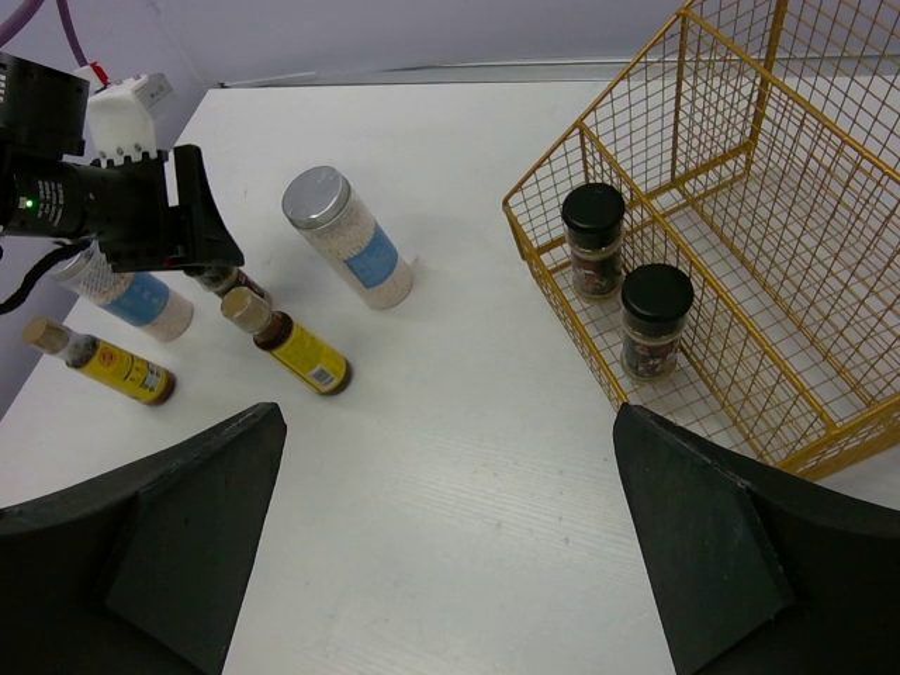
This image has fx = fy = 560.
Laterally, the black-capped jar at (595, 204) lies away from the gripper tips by 10 centimetres right.
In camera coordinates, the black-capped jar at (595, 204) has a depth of 36 centimetres.
